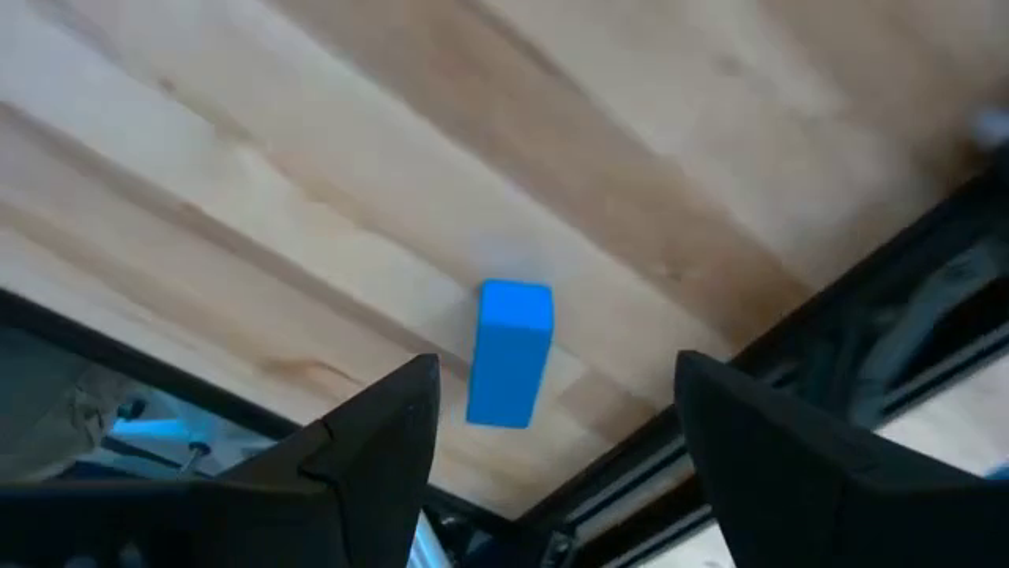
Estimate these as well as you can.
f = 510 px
The blue block at (516, 302) has a width of 30mm.
In the real world, the longest dimension of the blue block at (516, 302) is about 68mm.
Looking through the camera, the blue block at (516, 302) is about 216mm away.
